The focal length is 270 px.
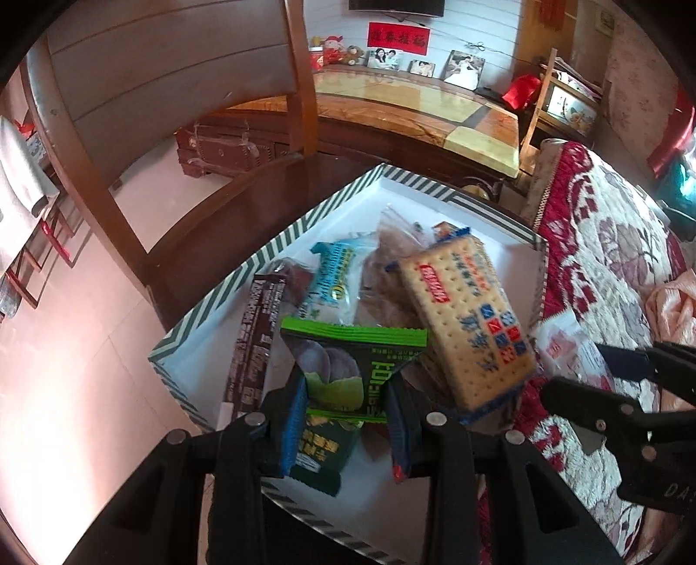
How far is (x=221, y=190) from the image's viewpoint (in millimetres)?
324

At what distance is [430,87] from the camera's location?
2.900 ft

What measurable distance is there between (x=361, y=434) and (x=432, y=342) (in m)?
0.074

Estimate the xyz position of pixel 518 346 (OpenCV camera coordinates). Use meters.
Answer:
(0.108, 0.029, 0.139)

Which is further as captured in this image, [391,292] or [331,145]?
[331,145]

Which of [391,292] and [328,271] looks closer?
[328,271]

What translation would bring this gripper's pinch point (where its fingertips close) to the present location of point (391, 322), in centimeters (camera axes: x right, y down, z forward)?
(3.2, -2.0, 4.8)

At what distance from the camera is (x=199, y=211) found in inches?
11.73

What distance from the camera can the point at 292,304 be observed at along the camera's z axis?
18.0cm

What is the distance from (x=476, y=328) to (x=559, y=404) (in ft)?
0.232

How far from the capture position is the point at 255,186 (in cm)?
33.1

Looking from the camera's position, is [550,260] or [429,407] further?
[550,260]

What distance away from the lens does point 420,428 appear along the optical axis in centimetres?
7.4

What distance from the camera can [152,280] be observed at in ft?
0.776

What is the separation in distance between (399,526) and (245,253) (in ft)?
0.895

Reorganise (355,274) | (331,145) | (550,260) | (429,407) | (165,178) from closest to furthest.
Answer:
(429,407)
(355,274)
(550,260)
(331,145)
(165,178)

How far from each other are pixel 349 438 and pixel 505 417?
102 mm

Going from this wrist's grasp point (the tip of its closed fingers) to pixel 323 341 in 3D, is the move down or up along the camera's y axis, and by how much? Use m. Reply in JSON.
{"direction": "up", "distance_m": 0.018}

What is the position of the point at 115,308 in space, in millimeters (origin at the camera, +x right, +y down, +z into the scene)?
(-862, 31, 734)

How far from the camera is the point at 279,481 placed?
0.137m

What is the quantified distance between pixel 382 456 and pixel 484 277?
0.133m

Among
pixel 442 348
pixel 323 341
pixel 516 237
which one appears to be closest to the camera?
pixel 323 341

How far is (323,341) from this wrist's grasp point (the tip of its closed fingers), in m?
0.031

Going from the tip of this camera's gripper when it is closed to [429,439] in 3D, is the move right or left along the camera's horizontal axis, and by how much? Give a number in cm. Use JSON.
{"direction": "right", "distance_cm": 2.6}

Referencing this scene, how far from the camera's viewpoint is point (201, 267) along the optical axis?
24.8cm

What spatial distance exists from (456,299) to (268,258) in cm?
15.1

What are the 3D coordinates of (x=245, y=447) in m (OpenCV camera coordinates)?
(-0.028, 0.042, 0.064)
